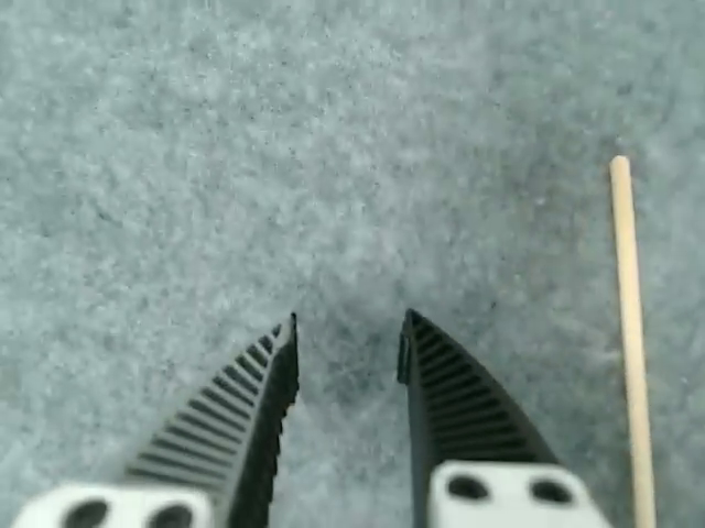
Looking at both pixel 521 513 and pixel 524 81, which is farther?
pixel 524 81

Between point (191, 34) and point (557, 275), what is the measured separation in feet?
0.51

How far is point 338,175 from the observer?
0.18 metres

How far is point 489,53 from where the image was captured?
17.9cm

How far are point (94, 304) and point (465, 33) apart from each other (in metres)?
0.16

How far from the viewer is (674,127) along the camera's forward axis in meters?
0.18

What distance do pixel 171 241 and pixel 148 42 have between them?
0.07 metres

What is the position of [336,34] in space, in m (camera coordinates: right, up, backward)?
(-0.005, 0.083, -0.180)

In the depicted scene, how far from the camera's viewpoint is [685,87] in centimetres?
17.7

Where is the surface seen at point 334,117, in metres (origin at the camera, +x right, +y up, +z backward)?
(-0.005, 0.053, -0.178)

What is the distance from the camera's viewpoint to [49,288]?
0.570 ft

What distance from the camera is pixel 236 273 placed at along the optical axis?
0.17 m

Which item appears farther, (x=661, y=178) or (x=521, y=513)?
(x=661, y=178)

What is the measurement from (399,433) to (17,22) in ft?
0.66

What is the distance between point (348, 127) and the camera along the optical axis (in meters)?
0.18

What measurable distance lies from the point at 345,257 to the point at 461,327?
4.7cm

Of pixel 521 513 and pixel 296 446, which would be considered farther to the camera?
pixel 296 446

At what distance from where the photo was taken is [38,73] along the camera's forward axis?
0.588ft

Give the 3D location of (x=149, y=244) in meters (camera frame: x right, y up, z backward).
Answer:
(-0.070, 0.007, -0.175)

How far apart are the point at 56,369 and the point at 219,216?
7.7cm

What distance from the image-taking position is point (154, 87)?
0.588 ft
